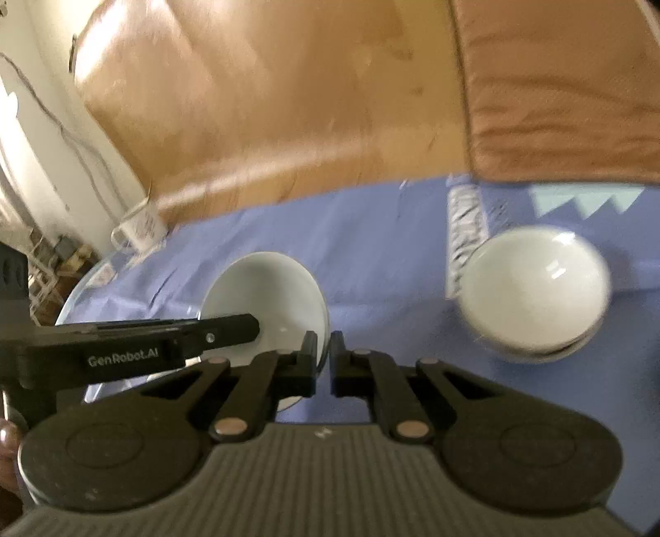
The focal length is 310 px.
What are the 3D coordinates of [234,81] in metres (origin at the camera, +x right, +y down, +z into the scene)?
(-0.138, -0.293, 0.413)

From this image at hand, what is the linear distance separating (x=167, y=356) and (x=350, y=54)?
407 millimetres

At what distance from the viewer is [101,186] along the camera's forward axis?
66.7 cm

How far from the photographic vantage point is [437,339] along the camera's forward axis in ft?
0.61

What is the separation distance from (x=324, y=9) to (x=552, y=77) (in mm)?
304

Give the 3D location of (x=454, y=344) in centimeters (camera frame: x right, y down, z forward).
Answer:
(8.5, 4.9, 17.9)

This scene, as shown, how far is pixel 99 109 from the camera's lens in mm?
493

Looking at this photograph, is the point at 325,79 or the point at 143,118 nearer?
the point at 325,79

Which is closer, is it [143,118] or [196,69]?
[196,69]

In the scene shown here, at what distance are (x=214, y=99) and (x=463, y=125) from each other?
394 millimetres

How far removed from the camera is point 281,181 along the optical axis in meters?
0.50

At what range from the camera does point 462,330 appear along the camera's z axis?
184mm

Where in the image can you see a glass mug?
(140, 227)

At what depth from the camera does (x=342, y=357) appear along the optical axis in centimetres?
10.3

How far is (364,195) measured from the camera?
383 millimetres

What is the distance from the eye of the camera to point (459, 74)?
12.20 inches

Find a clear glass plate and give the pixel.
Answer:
(110,389)

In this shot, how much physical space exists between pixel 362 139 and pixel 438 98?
128 millimetres

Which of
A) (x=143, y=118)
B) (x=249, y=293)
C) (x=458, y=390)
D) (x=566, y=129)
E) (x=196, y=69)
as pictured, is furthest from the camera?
(x=143, y=118)
